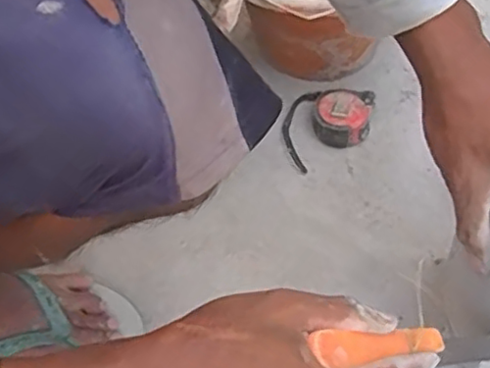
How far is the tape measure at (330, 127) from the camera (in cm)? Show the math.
Opposite edges: (280, 129), (370, 129)
Actual size ≈ 10.5 cm
Size in pixels = 370 - 280 = 90 px
Focal length ≈ 630 px
Distance from the camera = focal length * actual size / size in pixels = 630 * 10.5 / 90 = 73.5 cm
